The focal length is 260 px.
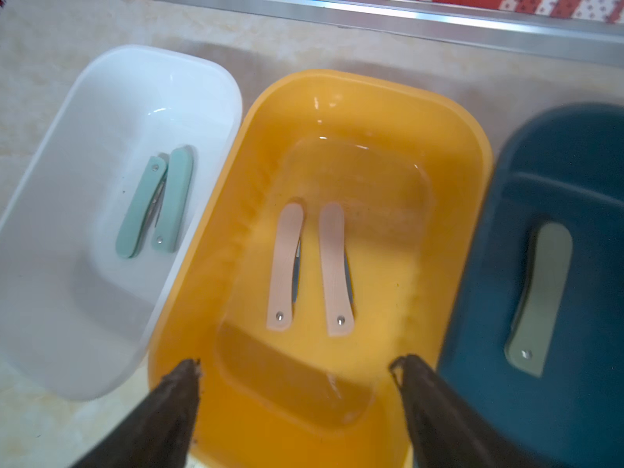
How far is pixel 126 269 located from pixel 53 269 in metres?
0.066

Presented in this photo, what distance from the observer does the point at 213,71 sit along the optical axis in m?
0.198

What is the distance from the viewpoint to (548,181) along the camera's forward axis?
21.3 centimetres

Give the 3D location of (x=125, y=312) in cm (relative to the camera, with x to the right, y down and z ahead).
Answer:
(-17.3, 6.8, 23.1)

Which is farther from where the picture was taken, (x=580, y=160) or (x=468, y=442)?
(x=580, y=160)

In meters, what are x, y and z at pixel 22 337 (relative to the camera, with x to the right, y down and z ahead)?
(-0.229, 0.077, 0.192)

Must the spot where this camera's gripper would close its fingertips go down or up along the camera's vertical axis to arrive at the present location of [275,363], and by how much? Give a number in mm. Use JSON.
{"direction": "down", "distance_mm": 47}

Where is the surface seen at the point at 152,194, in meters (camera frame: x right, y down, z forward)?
(-0.156, -0.036, 0.245)

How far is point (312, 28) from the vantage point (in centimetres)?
28.0

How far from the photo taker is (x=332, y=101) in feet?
0.653

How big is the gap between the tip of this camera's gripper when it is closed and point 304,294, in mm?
123

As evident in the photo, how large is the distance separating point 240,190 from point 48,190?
0.562 feet

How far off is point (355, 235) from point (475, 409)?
14.0 cm

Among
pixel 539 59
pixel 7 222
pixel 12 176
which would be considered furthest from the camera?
pixel 12 176

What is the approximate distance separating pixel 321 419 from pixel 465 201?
6.95 inches

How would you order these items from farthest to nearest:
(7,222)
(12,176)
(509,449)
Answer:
(12,176), (7,222), (509,449)

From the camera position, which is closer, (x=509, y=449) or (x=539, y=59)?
(x=509, y=449)

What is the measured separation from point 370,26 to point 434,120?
15.9 cm

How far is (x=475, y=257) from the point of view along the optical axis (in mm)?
148

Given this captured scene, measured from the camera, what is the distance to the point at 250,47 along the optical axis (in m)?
0.283

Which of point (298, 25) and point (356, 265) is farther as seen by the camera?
point (298, 25)

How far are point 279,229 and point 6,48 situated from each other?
0.464m

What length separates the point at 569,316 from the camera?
19.8cm

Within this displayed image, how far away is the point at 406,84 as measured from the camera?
0.254 meters

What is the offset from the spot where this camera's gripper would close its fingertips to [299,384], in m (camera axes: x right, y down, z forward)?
(-0.004, 0.060, 0.110)

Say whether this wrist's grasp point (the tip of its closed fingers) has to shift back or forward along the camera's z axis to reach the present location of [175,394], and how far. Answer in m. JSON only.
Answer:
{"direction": "back", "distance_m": 0.019}

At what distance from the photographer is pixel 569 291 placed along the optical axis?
7.91 inches
